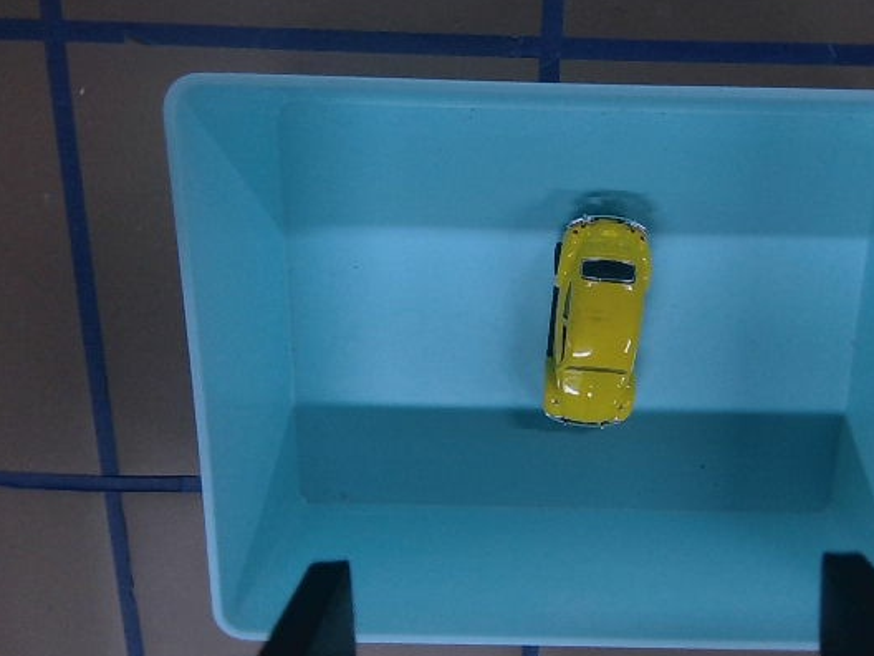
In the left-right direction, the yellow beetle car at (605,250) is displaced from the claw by 26 mm to the right.
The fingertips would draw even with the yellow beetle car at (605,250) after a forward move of 215 mm.
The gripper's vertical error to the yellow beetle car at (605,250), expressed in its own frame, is 61 mm up.
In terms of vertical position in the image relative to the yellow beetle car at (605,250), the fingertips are further down.
